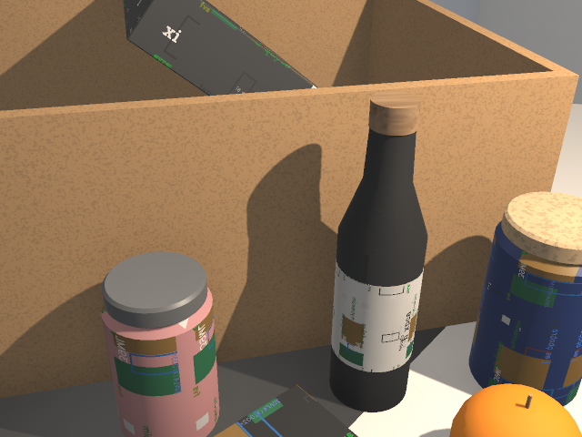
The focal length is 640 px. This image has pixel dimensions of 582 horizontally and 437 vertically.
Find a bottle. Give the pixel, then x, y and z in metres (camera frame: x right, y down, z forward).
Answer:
(379, 264), at (0.056, 0.029, 0.407)

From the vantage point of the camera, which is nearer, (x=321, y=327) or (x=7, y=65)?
(x=321, y=327)

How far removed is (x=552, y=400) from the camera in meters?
0.394

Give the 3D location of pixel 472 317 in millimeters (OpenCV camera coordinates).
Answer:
(159, 87, 562)

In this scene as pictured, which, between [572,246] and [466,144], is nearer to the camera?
[572,246]

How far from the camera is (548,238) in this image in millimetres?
409

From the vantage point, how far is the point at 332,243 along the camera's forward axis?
485mm

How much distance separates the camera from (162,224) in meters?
0.442

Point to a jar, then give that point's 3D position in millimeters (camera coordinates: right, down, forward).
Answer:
(533, 299), at (161, 54, 426)

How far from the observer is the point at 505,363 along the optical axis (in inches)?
18.17

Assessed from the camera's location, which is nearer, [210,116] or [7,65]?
[210,116]

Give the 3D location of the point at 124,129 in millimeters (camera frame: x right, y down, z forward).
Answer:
(-105, -56, 402)

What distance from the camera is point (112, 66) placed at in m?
0.760

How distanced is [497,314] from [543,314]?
0.112ft

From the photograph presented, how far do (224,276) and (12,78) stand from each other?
431 millimetres

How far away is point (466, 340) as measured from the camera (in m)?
0.544

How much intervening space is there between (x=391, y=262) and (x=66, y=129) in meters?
0.218

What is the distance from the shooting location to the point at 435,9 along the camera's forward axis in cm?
64.3

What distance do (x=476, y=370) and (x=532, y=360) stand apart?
5.4 centimetres
